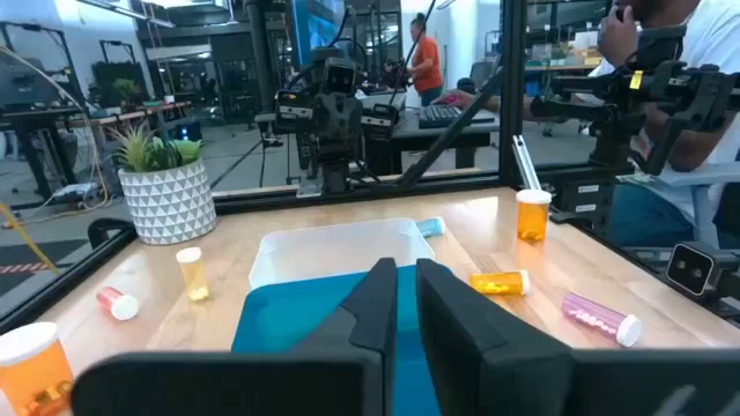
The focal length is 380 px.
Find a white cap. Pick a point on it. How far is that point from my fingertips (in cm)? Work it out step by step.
Where the fingertips would meet: pixel (407, 276), depth: about 11.0 cm
White cap: pixel (630, 327), depth: about 31.9 cm
Ahead = object depth - fingertip depth = 31.9 - 11.0 = 20.9 cm
Right of the fingertips: about 21.2 cm
Down from the fingertips: about 8.1 cm
Total distance = sqrt(ahead^2 + right^2 + down^2) = sqrt(20.9^2 + 21.2^2 + 8.1^2) = 30.9 cm
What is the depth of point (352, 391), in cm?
3.6
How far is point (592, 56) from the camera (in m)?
4.543
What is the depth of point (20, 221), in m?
3.469
